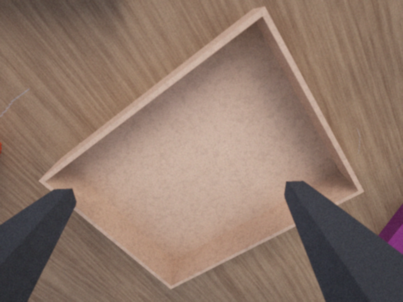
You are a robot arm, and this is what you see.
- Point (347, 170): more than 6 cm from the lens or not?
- Yep.
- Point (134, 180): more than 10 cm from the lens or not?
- Yep.
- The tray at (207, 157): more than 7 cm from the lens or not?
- Yep.
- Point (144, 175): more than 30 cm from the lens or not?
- Nope.
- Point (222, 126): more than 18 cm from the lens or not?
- Nope.
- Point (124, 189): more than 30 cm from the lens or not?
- Nope.
